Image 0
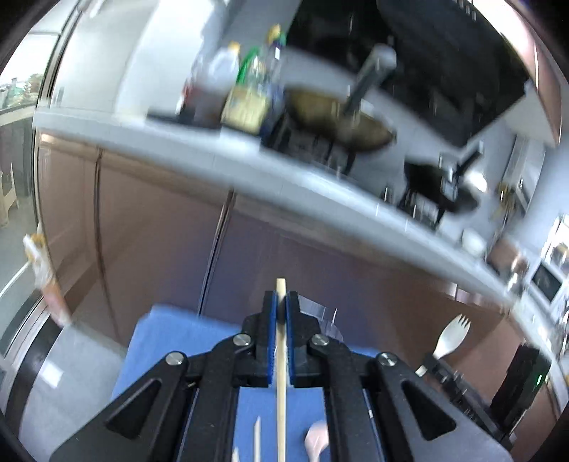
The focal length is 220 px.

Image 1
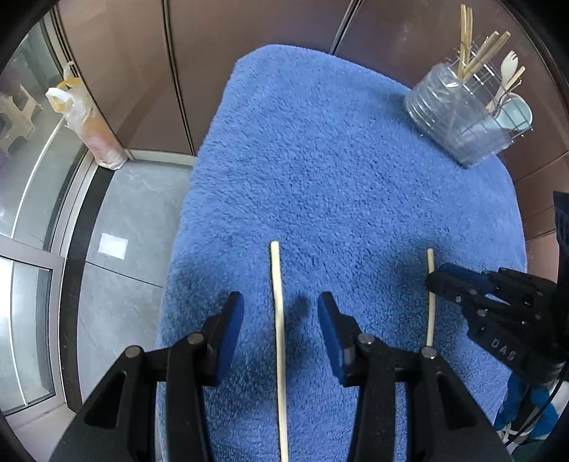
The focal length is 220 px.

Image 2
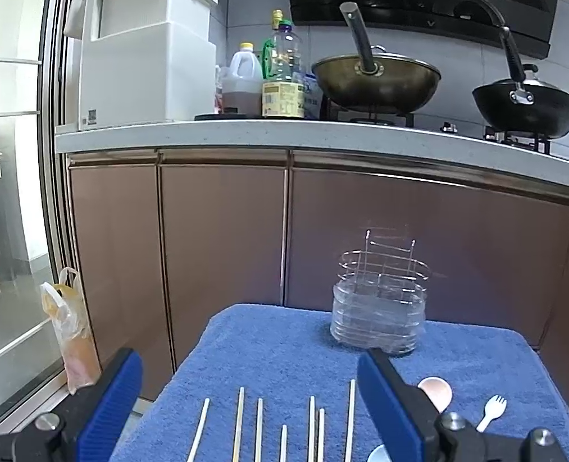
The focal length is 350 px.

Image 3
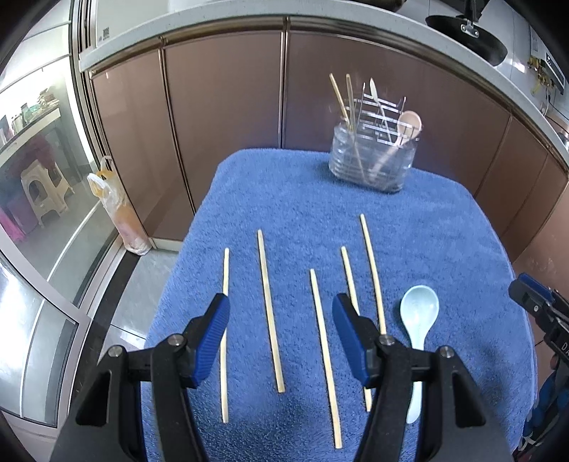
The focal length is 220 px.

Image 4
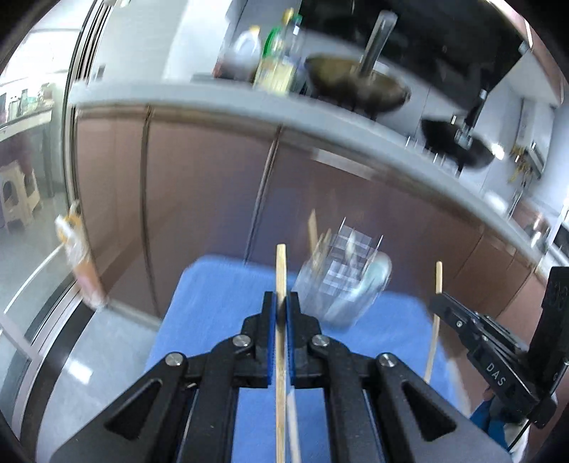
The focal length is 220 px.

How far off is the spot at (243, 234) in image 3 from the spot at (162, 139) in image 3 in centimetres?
37.7

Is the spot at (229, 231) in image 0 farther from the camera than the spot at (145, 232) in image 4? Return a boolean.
false

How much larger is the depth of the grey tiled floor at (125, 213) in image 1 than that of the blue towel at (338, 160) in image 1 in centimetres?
38.8

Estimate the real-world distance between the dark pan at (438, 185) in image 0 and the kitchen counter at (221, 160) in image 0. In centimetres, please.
56.7

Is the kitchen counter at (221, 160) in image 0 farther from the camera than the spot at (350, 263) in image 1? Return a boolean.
true

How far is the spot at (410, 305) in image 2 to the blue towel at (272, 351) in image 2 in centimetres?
21.8

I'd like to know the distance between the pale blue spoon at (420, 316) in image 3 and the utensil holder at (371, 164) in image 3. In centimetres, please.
24.2

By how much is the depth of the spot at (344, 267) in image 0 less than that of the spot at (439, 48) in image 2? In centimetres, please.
57.8

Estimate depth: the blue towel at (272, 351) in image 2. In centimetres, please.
49.6

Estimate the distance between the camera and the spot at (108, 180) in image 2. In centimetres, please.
66.1

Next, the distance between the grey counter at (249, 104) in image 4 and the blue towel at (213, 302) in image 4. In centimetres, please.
33.6

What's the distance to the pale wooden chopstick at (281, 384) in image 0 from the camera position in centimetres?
11.4

